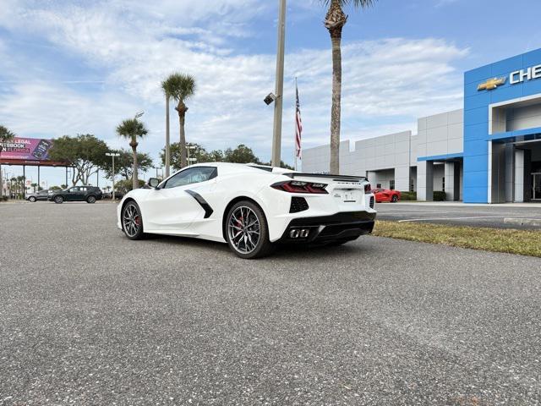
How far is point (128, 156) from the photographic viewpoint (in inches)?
2589

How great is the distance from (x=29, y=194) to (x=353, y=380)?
173 feet

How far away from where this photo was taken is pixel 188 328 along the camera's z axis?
2621mm

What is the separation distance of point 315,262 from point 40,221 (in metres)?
9.47

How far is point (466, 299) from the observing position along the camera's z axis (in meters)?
3.30

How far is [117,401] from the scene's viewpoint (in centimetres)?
175

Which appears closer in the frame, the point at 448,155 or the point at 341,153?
the point at 448,155

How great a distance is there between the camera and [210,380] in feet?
6.33

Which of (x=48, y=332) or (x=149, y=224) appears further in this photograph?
(x=149, y=224)

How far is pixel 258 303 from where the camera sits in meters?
3.19

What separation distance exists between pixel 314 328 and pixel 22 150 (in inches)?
3074

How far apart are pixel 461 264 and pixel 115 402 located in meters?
4.21

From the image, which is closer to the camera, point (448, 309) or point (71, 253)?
point (448, 309)

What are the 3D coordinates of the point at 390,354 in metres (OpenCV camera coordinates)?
(0.67, 0.85, 2.22)

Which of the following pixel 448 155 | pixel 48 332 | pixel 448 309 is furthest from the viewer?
pixel 448 155

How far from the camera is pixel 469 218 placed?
1151cm

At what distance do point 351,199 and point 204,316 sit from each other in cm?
300

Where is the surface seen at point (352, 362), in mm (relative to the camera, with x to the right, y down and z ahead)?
(438, 855, 2123)

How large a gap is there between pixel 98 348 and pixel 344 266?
301cm

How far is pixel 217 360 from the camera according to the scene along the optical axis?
214cm

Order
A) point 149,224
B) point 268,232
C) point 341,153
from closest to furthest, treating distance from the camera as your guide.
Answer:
point 268,232 → point 149,224 → point 341,153

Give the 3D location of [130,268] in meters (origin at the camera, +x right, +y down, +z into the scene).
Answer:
(-1.59, 0.75, 4.51)

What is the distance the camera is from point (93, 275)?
4156 mm
